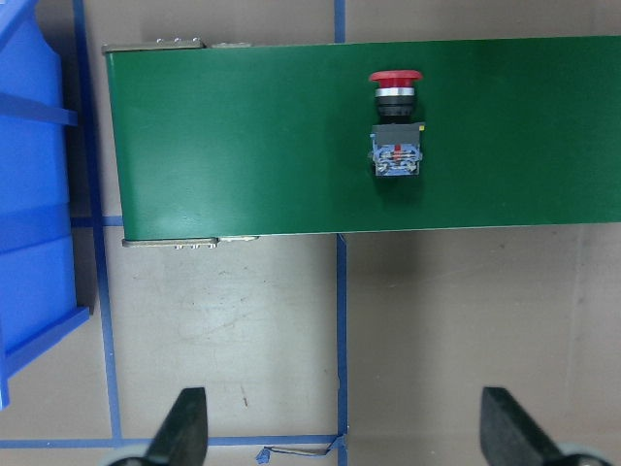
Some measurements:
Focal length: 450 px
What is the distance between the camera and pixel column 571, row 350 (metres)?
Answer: 0.465
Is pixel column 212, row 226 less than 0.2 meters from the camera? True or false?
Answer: false
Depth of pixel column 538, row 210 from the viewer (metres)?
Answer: 0.370
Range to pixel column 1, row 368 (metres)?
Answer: 0.317
